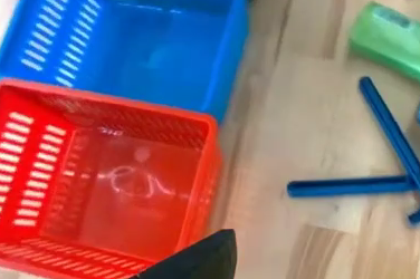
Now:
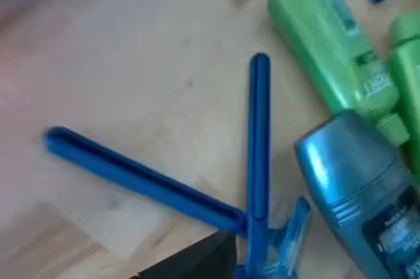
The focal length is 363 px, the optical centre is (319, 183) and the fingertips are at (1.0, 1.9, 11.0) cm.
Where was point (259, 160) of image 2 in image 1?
[398, 139]
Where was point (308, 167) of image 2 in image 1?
out of view
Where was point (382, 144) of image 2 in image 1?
out of view
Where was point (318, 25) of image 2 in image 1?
[386, 37]
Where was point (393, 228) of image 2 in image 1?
out of view
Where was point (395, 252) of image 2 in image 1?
out of view
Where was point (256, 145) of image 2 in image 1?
[392, 131]
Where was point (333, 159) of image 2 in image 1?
out of view
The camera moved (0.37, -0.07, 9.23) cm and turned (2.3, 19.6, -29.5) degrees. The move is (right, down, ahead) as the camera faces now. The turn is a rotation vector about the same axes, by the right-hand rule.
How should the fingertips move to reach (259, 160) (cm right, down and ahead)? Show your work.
Match in image 1: (398, 139)
Lens distortion: small
Corrected for the turn = (398, 139) rotated by (-2.3, -19.6, 29.5) degrees = (285, 166)
Shift in x = 285 − 259 = 26 px
Pixels from centre = 285 − 319 = -34 px
Depth = (focal length × move right − pixels from centre × move ahead) ÷ shift = (363 × 0.37 − (-34) × 9.23) ÷ 26 = (134.31 − (-313.82)) ÷ 26 = 448.13 ÷ 26 = 17.2 cm
Right of the camera = (x − centre x) × depth ÷ focal length = (259 − 319) × 17.2 ÷ 363 = -2.8 cm
Down from the camera = (y − centre y) × depth ÷ focal length = (160 − 183) × 17.2 ÷ 363 = -1.1 cm
Offset = (right, down, depth) − fingertips = (-2.8, -1.1, 17.2) − (1.0, 1.9, 11.0) = (-3.8, -3.0, 6.2) cm
Between the fingers? no
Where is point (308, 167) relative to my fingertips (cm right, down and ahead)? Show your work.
Match in image 1: out of view, so can't triangulate
Depth by eye ≈ 15.8 cm
Right of the camera = (x − centre x) × depth ÷ focal length = (308 − 319) × 15.8 ÷ 363 = -0.5 cm
Down from the camera = (y − centre y) × depth ÷ focal length = (167 − 183) × 15.8 ÷ 363 = -0.7 cm
Offset = (right, down, depth) − fingertips = (-0.5, -0.7, 15.8) − (1.0, 1.9, 11.0) = (-1.5, -2.6, 4.8) cm
Between the fingers? no
